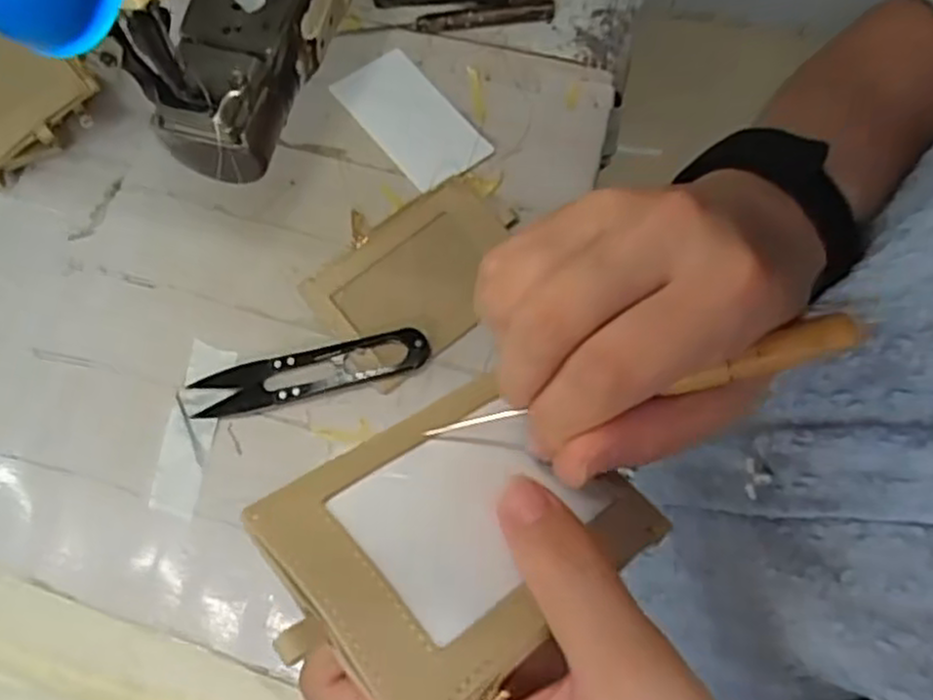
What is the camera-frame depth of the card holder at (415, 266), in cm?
39.9
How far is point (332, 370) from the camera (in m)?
0.372
